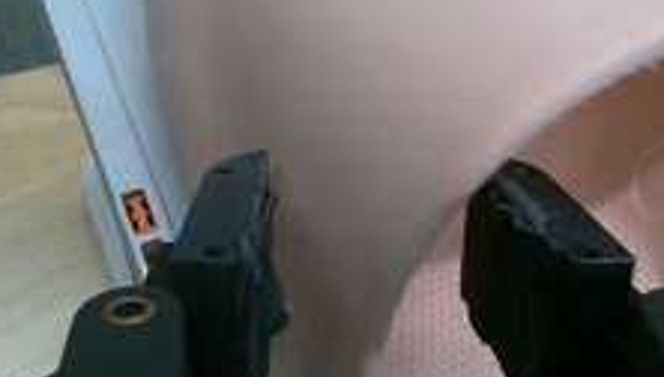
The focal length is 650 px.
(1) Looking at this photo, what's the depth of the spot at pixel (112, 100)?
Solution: About 17.0 centimetres
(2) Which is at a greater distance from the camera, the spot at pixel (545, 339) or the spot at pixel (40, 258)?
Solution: The spot at pixel (40, 258)
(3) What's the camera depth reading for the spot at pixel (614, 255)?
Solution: About 7.6 centimetres
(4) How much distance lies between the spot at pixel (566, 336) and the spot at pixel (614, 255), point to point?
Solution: About 1.1 centimetres
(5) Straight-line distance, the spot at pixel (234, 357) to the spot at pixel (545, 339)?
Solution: About 3.7 centimetres
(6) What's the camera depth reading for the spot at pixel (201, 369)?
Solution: About 7.7 centimetres
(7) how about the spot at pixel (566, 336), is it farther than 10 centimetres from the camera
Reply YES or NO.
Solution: NO
